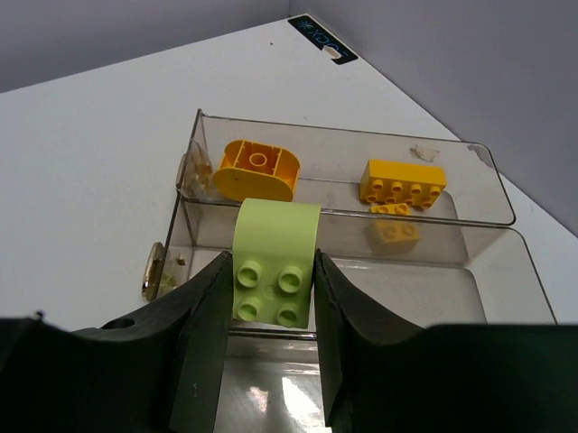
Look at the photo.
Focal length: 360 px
[request] Length of the lime green lego at (275, 232) (longest side)?
A. 2.3 centimetres B. 4.9 centimetres C. 1.1 centimetres D. 0.5 centimetres
[reply] B
[request] gripper aperture needed for the lime green lego at (275, 232)?
A. 1.6 centimetres B. 3.0 centimetres
[reply] B
[request] Which is nearer to the camera, would you say: the orange-yellow face brick at (390, 182) or the lime green lego at (275, 232)?
A. the lime green lego B. the orange-yellow face brick
[reply] A
